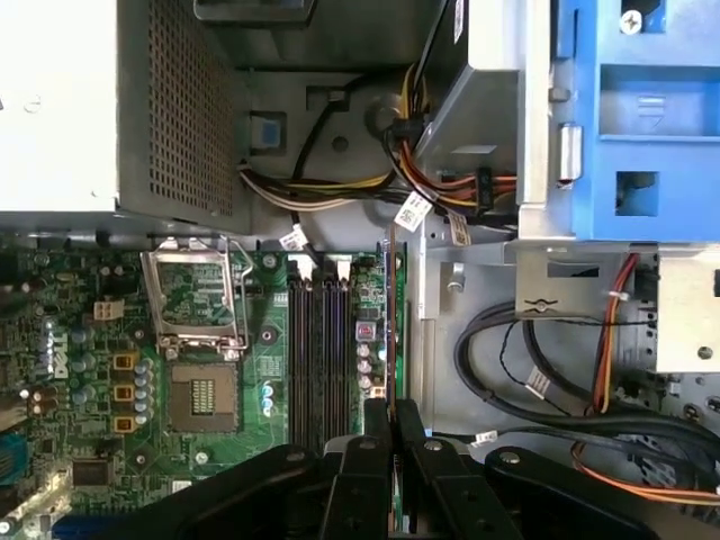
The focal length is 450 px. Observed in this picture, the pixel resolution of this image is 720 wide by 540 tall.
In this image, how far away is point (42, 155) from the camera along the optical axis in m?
0.12

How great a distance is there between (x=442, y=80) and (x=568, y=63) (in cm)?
4.7

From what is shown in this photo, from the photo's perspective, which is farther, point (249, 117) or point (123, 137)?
point (249, 117)

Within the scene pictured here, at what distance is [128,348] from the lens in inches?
10.20

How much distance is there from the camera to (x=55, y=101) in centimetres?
11.4

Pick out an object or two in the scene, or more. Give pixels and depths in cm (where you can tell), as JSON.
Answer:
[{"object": "ram", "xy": [388, 326]}, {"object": "open processor socket", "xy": [204, 394], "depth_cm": 26.1}]

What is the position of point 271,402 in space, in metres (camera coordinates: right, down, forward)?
(-0.052, 0.074, 0.260)

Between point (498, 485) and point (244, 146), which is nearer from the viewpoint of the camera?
point (498, 485)

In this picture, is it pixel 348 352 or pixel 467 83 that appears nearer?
pixel 467 83

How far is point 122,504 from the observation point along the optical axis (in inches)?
10.40

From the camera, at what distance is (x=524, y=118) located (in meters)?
0.11

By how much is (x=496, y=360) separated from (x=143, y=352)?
0.21 m

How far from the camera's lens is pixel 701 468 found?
0.706ft

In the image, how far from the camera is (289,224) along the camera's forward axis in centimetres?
26.8

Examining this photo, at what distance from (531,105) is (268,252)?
0.18 metres

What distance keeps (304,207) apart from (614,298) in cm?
17.0

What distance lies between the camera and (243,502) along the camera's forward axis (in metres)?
0.09

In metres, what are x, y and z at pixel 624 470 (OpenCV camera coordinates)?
(0.168, 0.125, 0.280)
